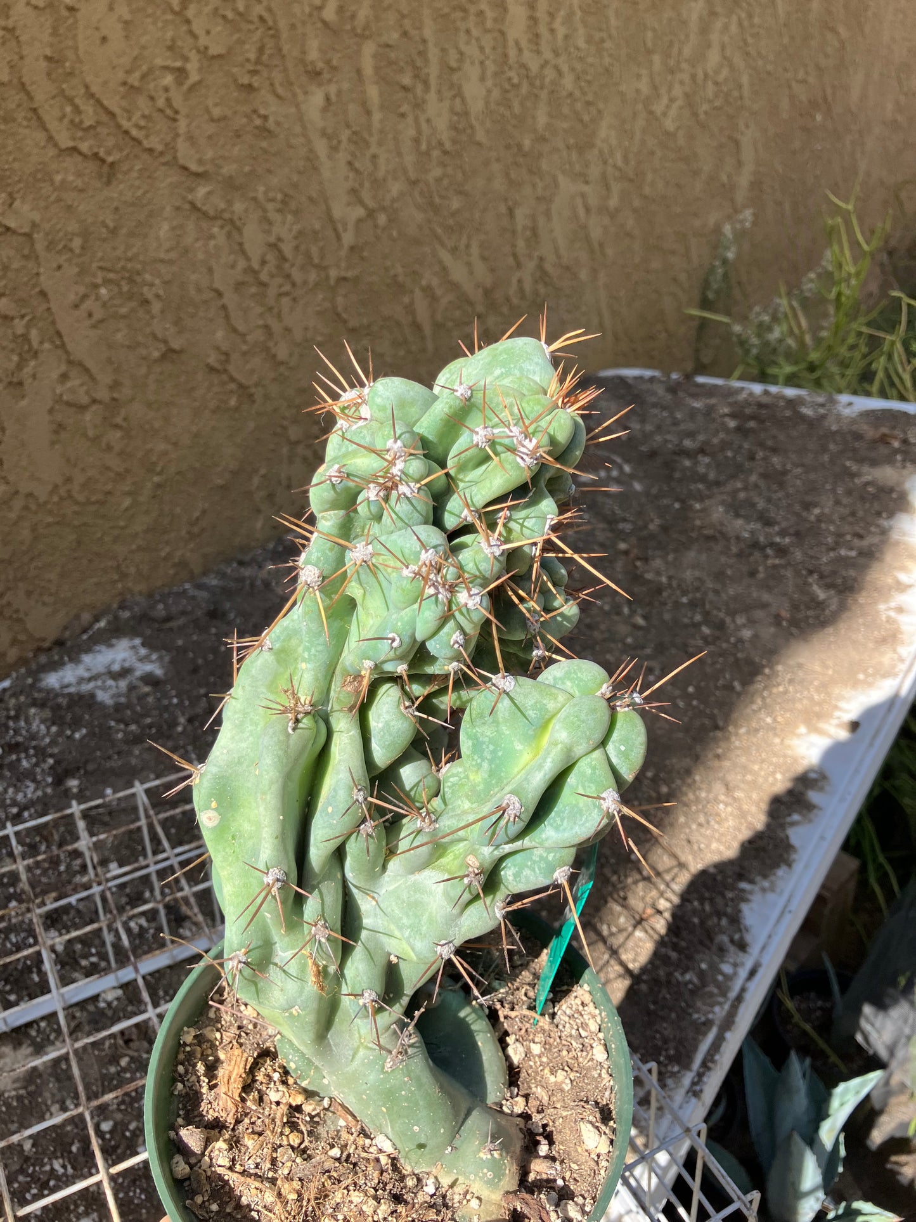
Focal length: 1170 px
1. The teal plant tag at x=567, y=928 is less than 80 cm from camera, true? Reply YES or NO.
YES
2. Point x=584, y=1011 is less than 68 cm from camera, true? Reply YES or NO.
YES
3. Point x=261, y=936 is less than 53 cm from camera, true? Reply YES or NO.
YES
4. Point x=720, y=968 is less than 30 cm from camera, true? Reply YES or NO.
NO
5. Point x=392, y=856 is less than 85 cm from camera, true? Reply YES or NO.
YES
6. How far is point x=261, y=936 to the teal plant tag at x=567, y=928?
It comes to 11.3 cm.
